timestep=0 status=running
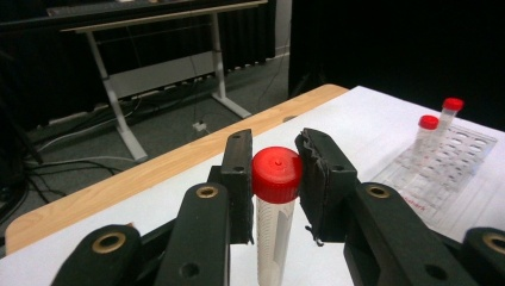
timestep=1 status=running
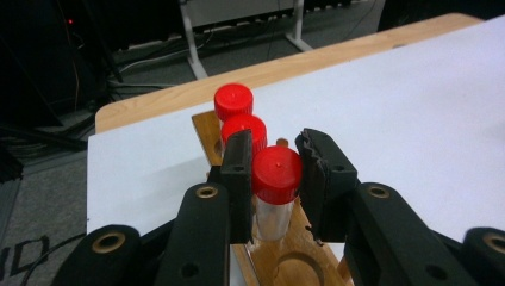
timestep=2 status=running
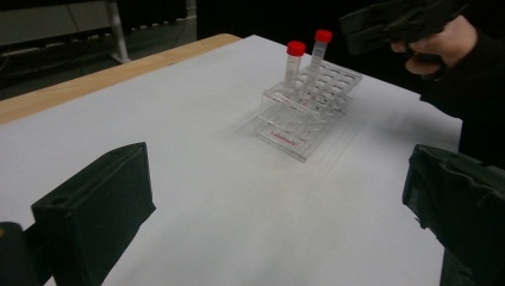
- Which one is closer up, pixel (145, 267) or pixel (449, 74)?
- pixel (145, 267)
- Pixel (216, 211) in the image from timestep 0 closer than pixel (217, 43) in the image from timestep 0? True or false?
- true
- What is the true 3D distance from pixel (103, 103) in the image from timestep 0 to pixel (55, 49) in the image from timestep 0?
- about 0.45 m
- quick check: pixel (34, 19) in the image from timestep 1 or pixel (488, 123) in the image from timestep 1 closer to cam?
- pixel (488, 123) in the image from timestep 1
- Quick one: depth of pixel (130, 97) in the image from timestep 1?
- about 1.48 m
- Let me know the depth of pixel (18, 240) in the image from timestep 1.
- about 0.89 m
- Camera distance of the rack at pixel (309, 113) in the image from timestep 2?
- about 0.30 m
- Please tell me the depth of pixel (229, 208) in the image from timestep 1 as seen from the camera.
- about 0.07 m
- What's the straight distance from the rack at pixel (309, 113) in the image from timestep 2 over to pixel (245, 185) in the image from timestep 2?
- about 0.11 m
